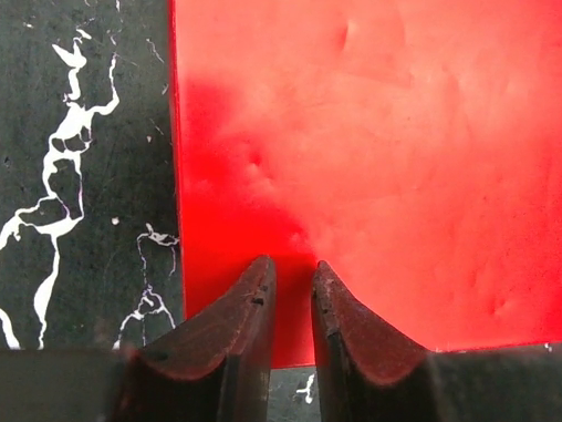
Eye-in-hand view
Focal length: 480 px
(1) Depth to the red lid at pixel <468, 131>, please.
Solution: 15.1 cm.
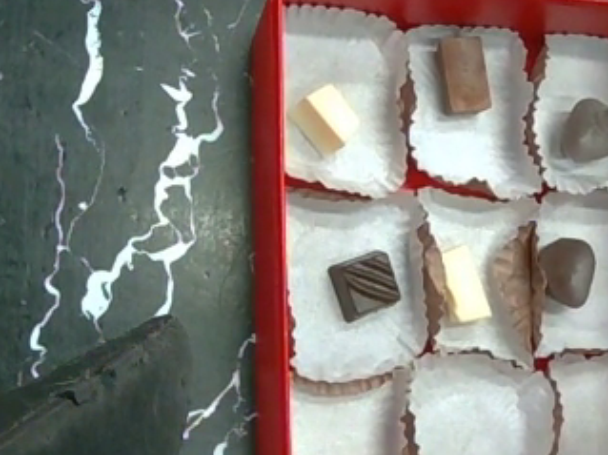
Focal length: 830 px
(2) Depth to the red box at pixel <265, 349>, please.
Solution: 35.1 cm.
